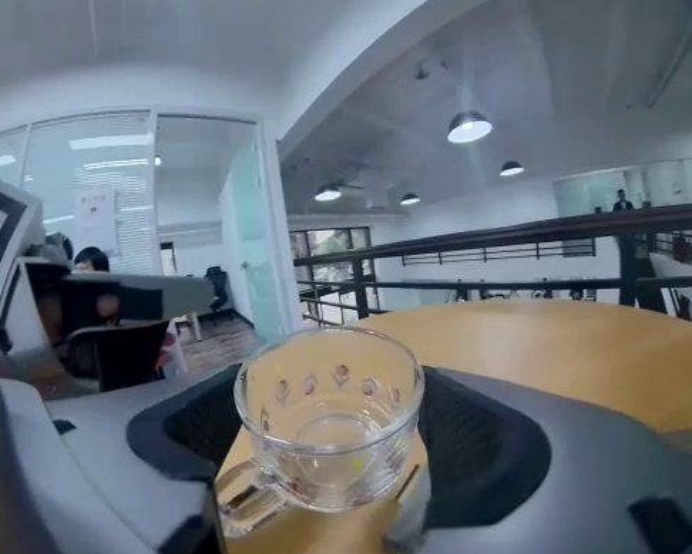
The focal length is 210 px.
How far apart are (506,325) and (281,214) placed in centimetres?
171.4

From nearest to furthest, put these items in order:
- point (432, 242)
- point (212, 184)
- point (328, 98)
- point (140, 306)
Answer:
point (140, 306), point (432, 242), point (328, 98), point (212, 184)

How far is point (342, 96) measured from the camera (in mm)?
1245

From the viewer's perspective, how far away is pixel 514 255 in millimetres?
4832

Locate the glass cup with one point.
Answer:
[331,420]

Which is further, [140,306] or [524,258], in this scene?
[524,258]

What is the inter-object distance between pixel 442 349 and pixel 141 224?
1.77m

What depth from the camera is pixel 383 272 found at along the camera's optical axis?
751.7 cm

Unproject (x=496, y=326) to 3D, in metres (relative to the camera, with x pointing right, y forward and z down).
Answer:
(0.362, 0.461, 0.122)

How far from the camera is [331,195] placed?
12.936 feet

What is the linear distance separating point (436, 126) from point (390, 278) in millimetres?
5082

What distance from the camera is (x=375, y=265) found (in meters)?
7.43

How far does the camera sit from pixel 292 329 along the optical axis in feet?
5.92

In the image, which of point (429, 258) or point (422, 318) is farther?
point (429, 258)

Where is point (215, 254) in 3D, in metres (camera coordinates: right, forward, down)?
(-2.705, 3.988, -0.459)

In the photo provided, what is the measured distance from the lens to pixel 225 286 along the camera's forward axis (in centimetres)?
393.6

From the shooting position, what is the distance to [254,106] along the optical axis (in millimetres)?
1540

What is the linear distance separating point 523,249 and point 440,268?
245.7 cm
